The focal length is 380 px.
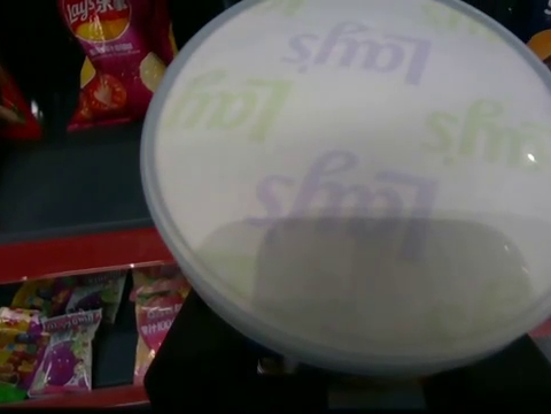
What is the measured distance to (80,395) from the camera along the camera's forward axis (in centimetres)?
65.9

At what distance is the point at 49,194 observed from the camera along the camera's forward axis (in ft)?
1.35

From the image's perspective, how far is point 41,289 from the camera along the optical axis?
31.56 inches

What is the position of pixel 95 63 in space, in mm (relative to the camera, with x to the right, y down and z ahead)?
(-206, -165, 448)

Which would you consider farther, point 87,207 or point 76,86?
point 76,86

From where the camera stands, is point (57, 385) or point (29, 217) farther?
point (57, 385)

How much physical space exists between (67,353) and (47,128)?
41.8cm

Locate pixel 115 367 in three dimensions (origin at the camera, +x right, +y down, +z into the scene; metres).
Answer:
(-0.287, 0.290, 0.688)

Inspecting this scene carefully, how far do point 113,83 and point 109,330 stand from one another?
486mm

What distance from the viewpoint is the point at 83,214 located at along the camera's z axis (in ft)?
1.26

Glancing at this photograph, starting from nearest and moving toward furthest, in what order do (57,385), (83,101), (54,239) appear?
1. (54,239)
2. (83,101)
3. (57,385)

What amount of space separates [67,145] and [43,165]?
0.125 feet

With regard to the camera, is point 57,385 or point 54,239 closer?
point 54,239

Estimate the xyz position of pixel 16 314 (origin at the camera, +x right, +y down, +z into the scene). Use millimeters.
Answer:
(-502, 210, 757)

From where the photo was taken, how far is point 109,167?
436 mm

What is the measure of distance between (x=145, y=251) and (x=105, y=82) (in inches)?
8.68

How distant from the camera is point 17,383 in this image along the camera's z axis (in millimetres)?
684

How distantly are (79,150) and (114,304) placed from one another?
0.40 m

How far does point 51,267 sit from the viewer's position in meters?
0.38

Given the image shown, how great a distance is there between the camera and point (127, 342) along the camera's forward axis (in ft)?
2.35

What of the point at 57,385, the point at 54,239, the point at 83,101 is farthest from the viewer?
the point at 57,385

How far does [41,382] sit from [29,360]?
0.06m

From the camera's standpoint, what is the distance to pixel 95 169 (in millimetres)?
435
